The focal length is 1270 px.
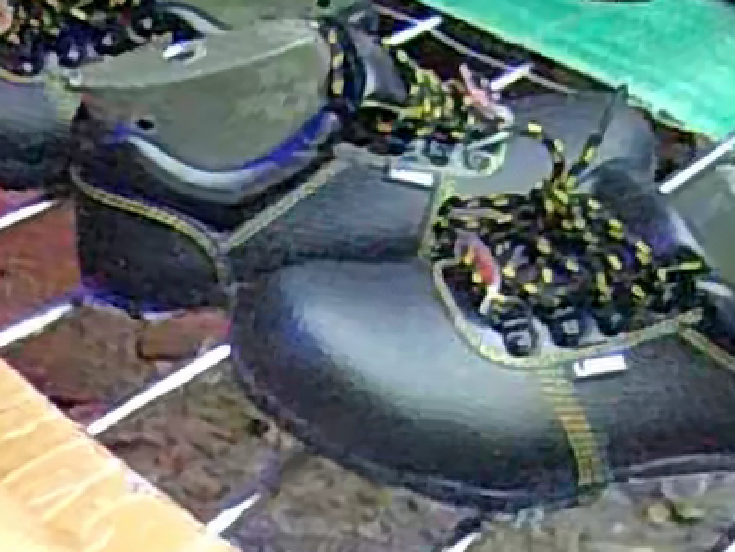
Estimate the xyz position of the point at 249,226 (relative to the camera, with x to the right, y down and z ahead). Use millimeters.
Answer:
(-50, -21, 535)

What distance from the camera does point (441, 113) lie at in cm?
55.0

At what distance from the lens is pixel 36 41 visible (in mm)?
598

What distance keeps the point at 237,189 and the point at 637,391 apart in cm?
18.2

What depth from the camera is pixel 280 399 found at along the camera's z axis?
0.443 meters

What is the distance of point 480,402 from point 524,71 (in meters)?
0.374

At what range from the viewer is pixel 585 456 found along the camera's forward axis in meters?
0.461

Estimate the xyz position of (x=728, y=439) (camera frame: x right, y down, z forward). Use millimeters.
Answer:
(135, 62, 489)

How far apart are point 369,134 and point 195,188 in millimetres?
76

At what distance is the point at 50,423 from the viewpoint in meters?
0.442

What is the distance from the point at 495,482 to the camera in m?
0.452

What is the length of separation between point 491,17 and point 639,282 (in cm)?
42.4

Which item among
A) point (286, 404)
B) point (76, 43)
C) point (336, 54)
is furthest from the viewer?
point (76, 43)

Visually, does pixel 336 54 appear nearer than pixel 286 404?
No

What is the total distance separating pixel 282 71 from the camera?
0.521 metres

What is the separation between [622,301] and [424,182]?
5.14 inches

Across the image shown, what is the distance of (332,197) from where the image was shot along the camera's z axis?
1.769 ft

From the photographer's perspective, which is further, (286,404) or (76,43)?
(76,43)

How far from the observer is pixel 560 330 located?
1.506ft

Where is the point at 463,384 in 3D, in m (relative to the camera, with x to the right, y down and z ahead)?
(0.034, 0.038, 0.452)

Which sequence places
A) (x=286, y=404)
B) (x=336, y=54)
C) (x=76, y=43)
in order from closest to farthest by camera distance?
1. (x=286, y=404)
2. (x=336, y=54)
3. (x=76, y=43)

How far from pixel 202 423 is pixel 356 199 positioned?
34.5cm
